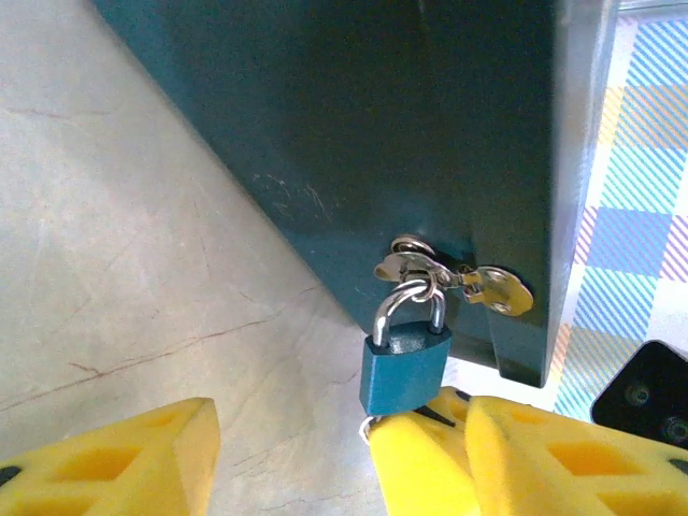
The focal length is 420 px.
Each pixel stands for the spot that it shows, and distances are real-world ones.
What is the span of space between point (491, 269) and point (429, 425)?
62 mm

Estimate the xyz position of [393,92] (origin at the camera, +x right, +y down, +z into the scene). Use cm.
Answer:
(0.8, -2.4, 6.1)

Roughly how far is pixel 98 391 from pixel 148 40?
0.073 meters

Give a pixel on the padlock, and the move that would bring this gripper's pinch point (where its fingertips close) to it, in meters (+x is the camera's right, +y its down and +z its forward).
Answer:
[403,371], offset (0.016, -0.006, 0.017)

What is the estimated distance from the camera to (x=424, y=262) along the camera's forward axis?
9.5 centimetres

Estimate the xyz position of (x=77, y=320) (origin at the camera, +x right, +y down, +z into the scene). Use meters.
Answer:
(-0.053, 0.012, 0.085)

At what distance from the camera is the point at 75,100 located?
0.252 feet

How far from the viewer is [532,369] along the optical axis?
5.08 inches

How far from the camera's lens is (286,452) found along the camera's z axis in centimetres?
16.2

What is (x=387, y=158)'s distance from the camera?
7.5cm

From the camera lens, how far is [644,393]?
0.149m

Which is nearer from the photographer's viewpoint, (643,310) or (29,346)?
(29,346)

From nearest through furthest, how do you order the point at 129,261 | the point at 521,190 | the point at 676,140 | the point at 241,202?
the point at 521,190
the point at 129,261
the point at 241,202
the point at 676,140

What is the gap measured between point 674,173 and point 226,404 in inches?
26.70

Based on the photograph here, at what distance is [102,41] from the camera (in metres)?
0.079

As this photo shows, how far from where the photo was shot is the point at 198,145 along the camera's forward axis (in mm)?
101

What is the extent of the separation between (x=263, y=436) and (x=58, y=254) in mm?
97

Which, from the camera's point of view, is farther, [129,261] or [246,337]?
[246,337]
